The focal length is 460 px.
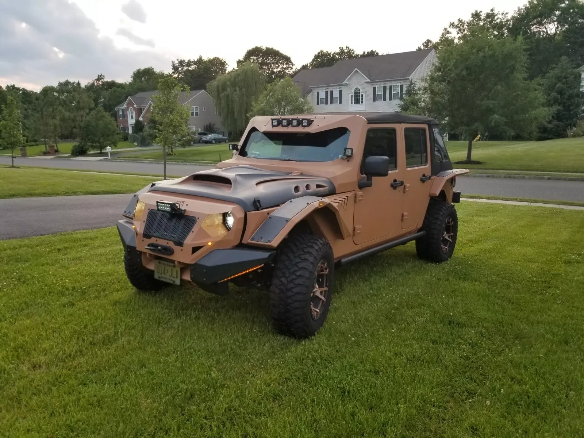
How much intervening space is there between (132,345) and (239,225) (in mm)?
1314

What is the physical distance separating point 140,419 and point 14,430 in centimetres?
72

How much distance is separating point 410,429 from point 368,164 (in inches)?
97.1

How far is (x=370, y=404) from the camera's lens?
9.87ft

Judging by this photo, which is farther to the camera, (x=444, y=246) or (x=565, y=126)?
(x=565, y=126)

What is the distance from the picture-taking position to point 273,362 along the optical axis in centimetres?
350

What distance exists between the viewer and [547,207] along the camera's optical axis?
1085 centimetres

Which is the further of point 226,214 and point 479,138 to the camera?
point 479,138

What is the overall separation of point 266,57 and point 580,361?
3034 inches

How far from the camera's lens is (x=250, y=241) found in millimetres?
3625

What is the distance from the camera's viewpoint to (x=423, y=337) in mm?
3955

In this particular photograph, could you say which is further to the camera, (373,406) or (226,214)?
(226,214)

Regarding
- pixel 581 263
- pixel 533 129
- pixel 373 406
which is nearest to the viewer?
pixel 373 406

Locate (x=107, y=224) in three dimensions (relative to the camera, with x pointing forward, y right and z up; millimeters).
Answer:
(8461, -3432, -105)

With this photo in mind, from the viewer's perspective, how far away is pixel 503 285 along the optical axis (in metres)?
5.37

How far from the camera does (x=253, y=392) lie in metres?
3.11

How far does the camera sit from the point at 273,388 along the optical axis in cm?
317

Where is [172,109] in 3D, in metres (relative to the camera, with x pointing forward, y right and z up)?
(15.93, -4.17, 3.83)

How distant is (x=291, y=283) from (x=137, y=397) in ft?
4.56

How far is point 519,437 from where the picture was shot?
275cm

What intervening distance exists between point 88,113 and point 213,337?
4867cm

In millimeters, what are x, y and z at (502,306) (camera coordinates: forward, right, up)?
(4711, 2172, -904)

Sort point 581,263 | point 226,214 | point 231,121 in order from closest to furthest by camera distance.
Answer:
point 226,214 → point 581,263 → point 231,121
